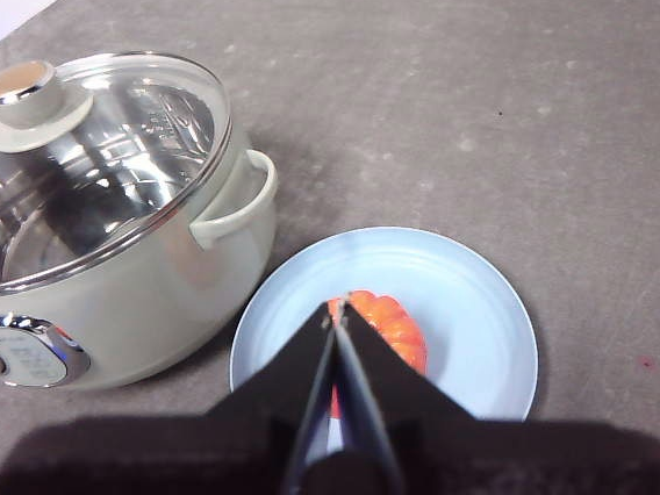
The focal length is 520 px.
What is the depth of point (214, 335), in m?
0.380
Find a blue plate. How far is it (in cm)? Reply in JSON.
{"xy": [467, 308], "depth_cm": 37.5}
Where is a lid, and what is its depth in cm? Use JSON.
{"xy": [94, 165], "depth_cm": 44.3}
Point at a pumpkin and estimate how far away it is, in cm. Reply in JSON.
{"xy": [388, 325], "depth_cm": 31.8}
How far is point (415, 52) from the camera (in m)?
0.621
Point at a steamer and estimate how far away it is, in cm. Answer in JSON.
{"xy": [176, 273], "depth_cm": 31.9}
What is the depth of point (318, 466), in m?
0.071
